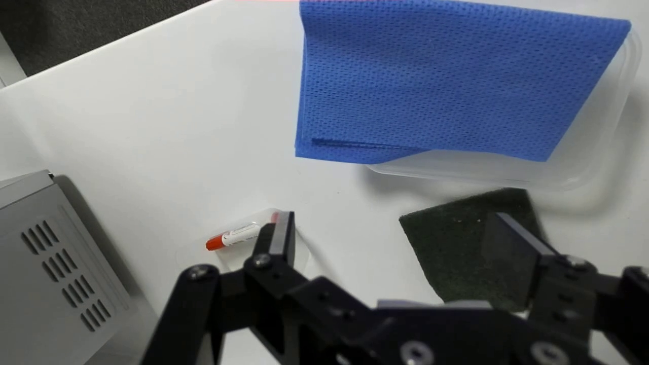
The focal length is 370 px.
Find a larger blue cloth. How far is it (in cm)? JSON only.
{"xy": [446, 77], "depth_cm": 25.4}
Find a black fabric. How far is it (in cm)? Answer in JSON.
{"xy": [471, 238], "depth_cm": 36.0}
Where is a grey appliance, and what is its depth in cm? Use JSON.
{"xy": [51, 264], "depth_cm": 52.9}
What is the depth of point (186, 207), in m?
0.501
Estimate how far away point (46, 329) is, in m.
0.519
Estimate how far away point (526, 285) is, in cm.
13.5
